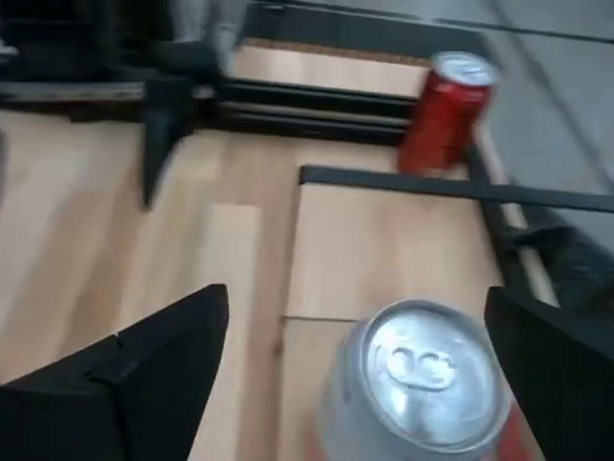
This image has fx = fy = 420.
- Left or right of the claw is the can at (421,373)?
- Confirmed: right.
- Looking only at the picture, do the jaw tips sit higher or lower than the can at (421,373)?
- The jaw tips are higher in the picture.
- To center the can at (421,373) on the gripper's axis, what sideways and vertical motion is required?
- The gripper should go 1.0 inches to the right and 1.7 inches down.
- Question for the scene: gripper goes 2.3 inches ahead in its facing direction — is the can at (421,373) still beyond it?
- No
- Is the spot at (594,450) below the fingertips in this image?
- Yes.
